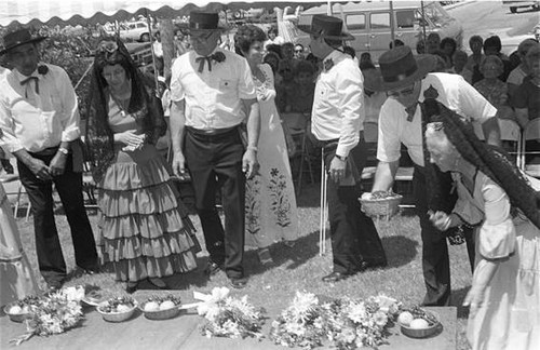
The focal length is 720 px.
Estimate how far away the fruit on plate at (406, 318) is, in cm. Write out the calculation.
Edges: (397, 318), (413, 318)
Actual span ≈ 8.2 cm
Span in the image = 413 − 397 = 16 px
Depth = focal length × actual span ÷ span in the image = 720 × 8.2 ÷ 16 = 369.0 cm
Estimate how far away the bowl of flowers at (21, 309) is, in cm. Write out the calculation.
Edges: (4, 313), (39, 297)
Actual span ≈ 22.9 cm
Span in the image = √((39 − 4)² + (313 − 297)²) = 38 px
Depth = focal length × actual span ÷ span in the image = 720 × 22.9 ÷ 38 = 433.9 cm
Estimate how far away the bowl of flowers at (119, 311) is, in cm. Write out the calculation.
Edges: (98, 312), (137, 302)
Actual span ≈ 23.6 cm
Span in the image = √((137 − 98)² + (312 − 302)²) = 40 px
Depth = focal length × actual span ÷ span in the image = 720 × 23.6 ÷ 40 = 424.8 cm
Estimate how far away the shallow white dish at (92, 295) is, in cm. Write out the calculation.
Edges: (92, 284), (92, 306)
Actual span ≈ 13.3 cm
Span in the image = 306 − 284 = 22 px
Depth = focal length × actual span ÷ span in the image = 720 × 13.3 ÷ 22 = 435.3 cm
